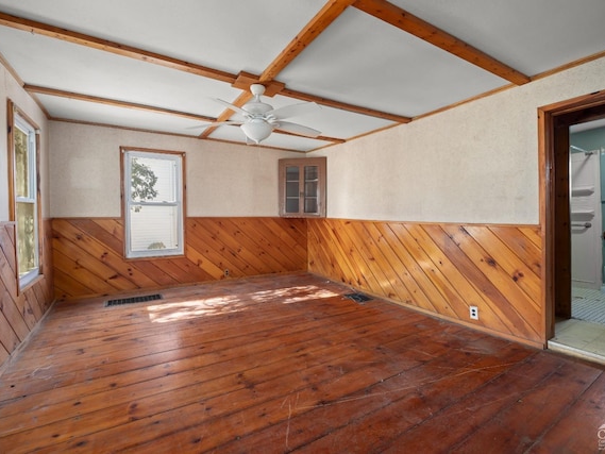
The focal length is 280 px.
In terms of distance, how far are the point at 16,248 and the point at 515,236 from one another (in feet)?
14.8

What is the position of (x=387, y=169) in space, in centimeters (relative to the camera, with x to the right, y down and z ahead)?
(118, -80, 398)

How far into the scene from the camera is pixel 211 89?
9.29ft

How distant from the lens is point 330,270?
5.22 metres

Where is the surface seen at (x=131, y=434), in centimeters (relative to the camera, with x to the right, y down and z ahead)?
(-91, 111, 150)

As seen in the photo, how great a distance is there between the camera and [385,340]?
8.80 feet

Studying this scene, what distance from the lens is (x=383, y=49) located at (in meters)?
2.14

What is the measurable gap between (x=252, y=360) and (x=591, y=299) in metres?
4.50

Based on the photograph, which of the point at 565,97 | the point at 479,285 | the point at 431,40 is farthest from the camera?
the point at 479,285

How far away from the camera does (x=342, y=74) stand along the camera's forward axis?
2528 millimetres

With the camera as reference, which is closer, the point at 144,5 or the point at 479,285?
the point at 144,5

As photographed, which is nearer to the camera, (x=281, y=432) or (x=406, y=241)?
(x=281, y=432)

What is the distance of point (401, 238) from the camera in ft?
12.4

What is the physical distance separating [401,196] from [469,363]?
2.12 m

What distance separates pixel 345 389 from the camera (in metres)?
1.91

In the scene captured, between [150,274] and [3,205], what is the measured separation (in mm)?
2281

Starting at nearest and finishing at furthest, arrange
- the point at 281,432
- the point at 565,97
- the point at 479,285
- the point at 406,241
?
1. the point at 281,432
2. the point at 565,97
3. the point at 479,285
4. the point at 406,241

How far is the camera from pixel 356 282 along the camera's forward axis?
4570mm

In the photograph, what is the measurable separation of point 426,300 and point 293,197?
2.87 meters

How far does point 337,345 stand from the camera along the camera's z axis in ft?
8.44

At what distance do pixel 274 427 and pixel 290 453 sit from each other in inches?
7.7

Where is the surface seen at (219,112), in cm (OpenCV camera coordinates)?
(-102, -141, 347)

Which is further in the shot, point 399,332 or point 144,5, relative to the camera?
point 399,332
